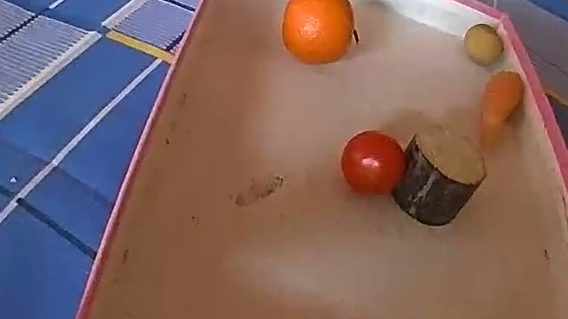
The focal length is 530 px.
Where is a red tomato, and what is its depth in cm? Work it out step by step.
Location: (373, 162)
Opposite edges: (341, 155), (403, 171)
Apparent span = sqrt((403 - 341)^2 + (171 - 155)^2) = 64 px
Real span: about 2.5 cm
Distance from the camera = focal length * real span / apparent span = 530 * 2.5 / 64 = 20.7 cm
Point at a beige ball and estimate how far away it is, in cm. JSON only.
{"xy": [482, 42], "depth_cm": 29.8}
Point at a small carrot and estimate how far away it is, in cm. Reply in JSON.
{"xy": [500, 96], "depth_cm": 26.4}
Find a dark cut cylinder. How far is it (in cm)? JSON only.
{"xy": [440, 175], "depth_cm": 19.4}
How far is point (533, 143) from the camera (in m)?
0.247
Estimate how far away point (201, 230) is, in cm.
18.8
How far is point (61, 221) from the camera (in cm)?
18.0
